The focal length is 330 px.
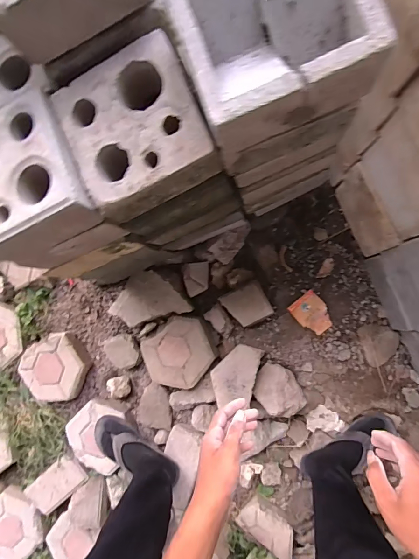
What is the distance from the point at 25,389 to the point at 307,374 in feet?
2.778

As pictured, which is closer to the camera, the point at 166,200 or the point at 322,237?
the point at 166,200

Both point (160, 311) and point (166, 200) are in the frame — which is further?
point (160, 311)

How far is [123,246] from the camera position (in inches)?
27.46

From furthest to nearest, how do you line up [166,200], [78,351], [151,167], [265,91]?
1. [78,351]
2. [166,200]
3. [151,167]
4. [265,91]

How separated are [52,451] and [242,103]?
110.9cm

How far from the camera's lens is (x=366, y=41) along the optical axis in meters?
0.341

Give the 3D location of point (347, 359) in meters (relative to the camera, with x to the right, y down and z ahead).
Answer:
(0.378, 0.220, 0.912)

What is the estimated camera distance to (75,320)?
104.8cm

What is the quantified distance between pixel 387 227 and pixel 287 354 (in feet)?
1.387

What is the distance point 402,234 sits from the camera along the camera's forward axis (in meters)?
0.686

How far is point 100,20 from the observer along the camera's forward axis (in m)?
0.471

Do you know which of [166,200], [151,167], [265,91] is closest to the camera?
[265,91]

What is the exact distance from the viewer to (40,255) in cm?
59.4

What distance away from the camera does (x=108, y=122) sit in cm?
49.5

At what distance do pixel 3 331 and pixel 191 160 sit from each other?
2.977ft

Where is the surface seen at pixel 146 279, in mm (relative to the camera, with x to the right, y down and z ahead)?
(-179, -1, 952)

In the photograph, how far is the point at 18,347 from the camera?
3.420 feet

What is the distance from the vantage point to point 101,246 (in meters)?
0.656

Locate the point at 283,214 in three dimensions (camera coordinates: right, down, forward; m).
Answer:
(0.204, -0.180, 0.920)

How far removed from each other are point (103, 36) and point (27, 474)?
121.1 cm

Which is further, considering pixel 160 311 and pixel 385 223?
pixel 160 311

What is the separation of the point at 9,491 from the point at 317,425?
3.243ft
